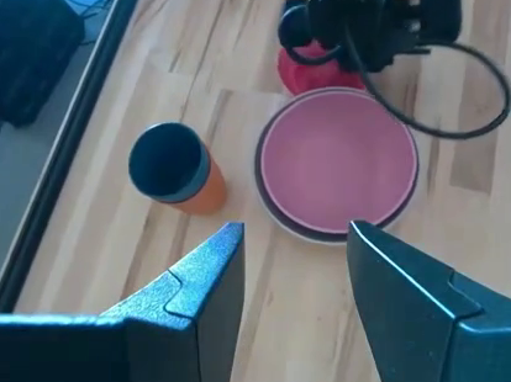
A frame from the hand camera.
Is the right half of the image free of the dark blue cup?
=> Yes
Which thirds line could the pink bowl at (x=337, y=168) reach without crossing the centre of the frame: left or right?
=> Right
If x were measured leftward from the right edge, which of the pink bowl at (x=337, y=168) and the image centre would have the higher x, the centre or the object?
=> The centre
